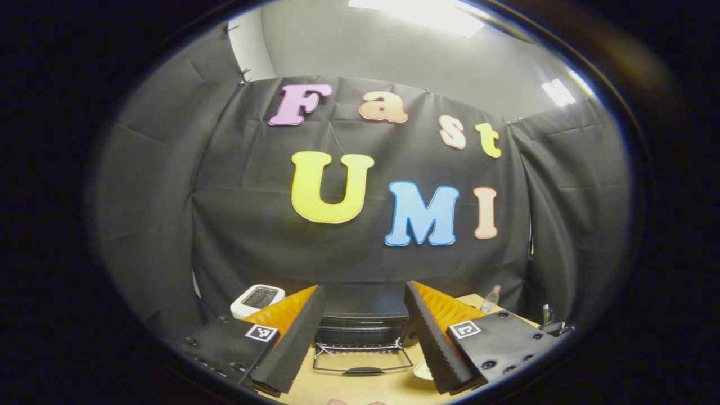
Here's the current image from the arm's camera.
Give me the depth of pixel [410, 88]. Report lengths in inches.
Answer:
32.7 inches
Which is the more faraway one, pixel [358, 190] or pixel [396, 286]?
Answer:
pixel [358, 190]
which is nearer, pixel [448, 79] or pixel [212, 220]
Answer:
pixel [212, 220]
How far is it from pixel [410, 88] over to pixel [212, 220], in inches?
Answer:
51.6 inches
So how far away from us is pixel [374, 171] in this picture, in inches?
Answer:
30.1 inches
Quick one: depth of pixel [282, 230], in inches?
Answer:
26.6 inches
